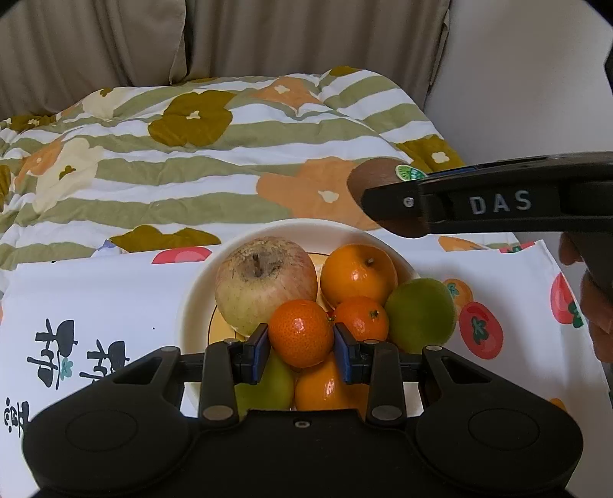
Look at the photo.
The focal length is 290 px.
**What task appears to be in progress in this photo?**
Picking or placing fruit

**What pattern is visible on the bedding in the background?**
The bedding bears green and white stripes overlaid with large flowers.

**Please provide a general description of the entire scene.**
A black gripper is positioned over a pale bowl containing orange, green and pale round fruits. The bowl rests on a white printed cloth, and a brown round object with a sticker is partly visible near a black bar on the right. A bed with patterned bedding and a grey-brown curtain appear in the background.

**If I drew a straight line from the pale apple @ (264,284) to the small mandarin @ (301,331), how long would it be (mm)? Leave out the unit.**
51

**In the actual world, the white fruit-print cloth @ (96,307) is how far from the cream bowl @ (192,303) (mm)? Leave out the unit.**
115

